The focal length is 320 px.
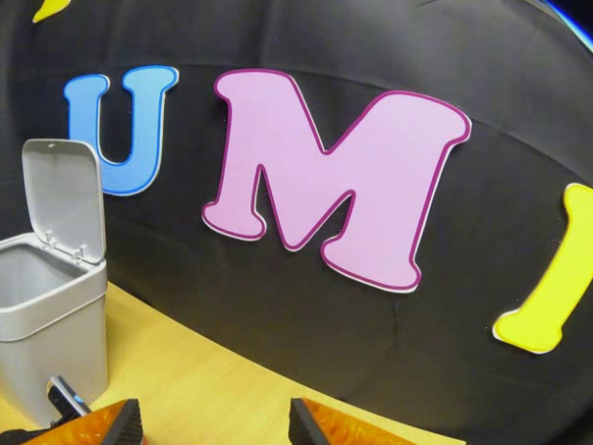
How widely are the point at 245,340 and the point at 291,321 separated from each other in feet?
0.45

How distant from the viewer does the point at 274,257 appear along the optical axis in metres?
0.50

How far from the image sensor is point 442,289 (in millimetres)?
417

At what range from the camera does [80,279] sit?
32.0 cm

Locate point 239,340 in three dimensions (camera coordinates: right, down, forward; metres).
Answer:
(-0.112, 0.278, 0.607)

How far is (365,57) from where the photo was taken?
1.231 ft

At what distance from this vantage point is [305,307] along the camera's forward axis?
51.1 centimetres

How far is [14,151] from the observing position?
0.69 metres

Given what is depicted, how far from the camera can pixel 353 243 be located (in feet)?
1.46

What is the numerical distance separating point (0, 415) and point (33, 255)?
1.136ft

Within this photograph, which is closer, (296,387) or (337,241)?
(337,241)

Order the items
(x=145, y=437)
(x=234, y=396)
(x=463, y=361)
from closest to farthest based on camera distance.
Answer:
(x=145, y=437), (x=463, y=361), (x=234, y=396)

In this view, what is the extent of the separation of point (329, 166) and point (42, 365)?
1.628 feet

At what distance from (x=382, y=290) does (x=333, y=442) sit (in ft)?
1.24

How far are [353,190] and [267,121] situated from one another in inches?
6.39

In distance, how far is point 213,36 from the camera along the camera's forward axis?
0.43 metres

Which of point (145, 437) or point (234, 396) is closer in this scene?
point (145, 437)

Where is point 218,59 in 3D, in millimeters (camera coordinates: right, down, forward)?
(-101, -305, 438)

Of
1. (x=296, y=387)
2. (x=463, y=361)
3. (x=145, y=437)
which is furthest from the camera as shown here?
(x=296, y=387)

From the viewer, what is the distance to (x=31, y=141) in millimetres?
350

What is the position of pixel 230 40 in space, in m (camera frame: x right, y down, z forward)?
(-0.077, -0.337, 0.423)

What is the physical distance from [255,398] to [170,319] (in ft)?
1.06

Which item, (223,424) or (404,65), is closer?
(404,65)
